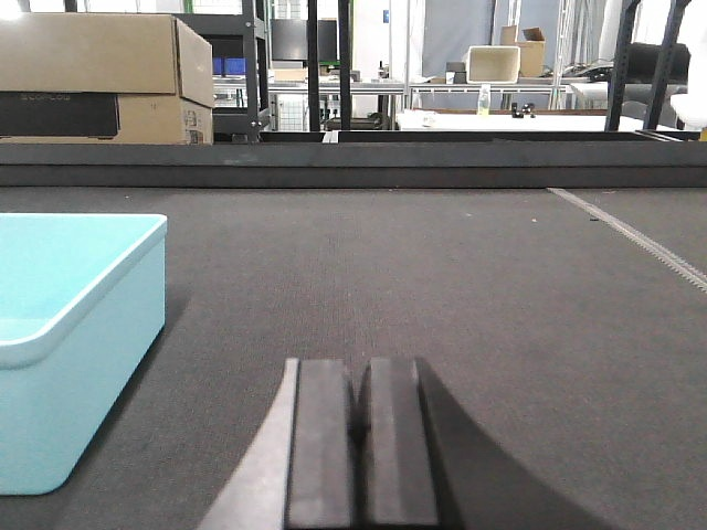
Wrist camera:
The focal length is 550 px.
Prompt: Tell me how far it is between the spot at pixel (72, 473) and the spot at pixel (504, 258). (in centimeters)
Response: 50.3 cm

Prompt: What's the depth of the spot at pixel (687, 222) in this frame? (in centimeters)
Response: 80.8 cm

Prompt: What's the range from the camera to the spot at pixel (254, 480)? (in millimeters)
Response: 81 mm

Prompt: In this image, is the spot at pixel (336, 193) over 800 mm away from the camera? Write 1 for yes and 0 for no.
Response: 1

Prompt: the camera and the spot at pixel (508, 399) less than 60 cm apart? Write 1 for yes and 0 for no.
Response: 1

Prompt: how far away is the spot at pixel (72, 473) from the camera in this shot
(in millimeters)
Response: 326 mm

